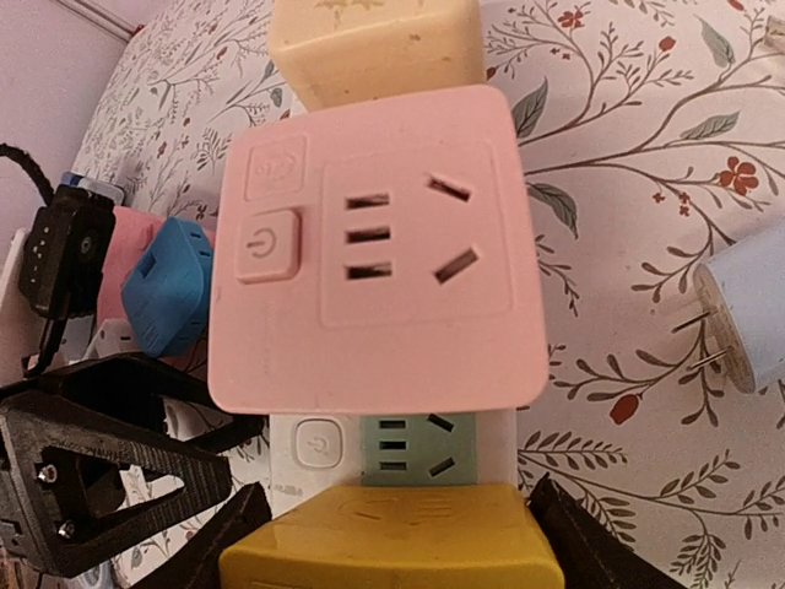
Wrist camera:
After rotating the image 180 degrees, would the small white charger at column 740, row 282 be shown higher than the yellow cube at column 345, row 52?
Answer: Yes
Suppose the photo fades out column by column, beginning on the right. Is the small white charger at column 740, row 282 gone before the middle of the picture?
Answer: Yes
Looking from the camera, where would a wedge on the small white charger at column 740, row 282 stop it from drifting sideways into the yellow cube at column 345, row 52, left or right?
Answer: Left
